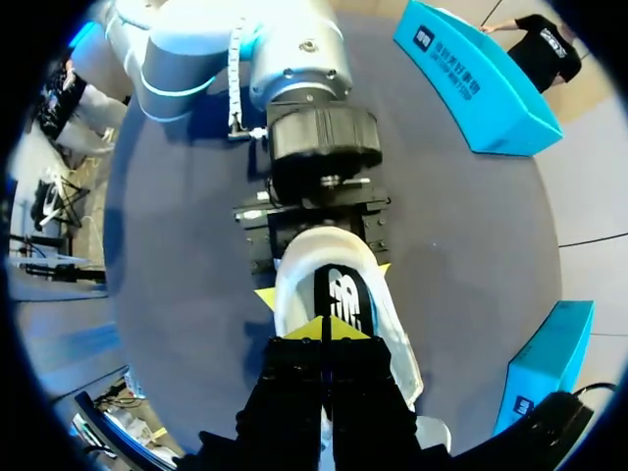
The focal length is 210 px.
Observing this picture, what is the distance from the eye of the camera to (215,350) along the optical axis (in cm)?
19.0

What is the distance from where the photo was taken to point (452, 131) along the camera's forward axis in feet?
0.883

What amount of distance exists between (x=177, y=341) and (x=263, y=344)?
11.9 cm

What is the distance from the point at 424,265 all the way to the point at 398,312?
65 millimetres

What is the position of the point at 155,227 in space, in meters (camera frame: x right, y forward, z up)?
(-0.223, 0.199, 0.019)

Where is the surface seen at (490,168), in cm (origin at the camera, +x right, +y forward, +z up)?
(29.5, 27.1, 13.3)

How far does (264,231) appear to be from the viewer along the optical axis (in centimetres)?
15.9

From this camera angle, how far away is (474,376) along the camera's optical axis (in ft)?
0.718

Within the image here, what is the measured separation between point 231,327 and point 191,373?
10.0 cm

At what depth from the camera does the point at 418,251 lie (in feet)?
0.762

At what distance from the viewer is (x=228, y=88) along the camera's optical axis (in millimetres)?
236

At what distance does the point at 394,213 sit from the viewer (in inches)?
9.25

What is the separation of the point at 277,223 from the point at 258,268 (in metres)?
0.039

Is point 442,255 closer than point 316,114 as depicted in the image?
No

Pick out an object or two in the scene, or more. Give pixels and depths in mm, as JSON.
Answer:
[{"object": "insole", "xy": [345, 294], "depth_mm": 171}]

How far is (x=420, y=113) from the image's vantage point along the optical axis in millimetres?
265

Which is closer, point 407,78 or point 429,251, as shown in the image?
point 429,251

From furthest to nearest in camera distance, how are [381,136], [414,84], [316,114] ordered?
[414,84], [381,136], [316,114]
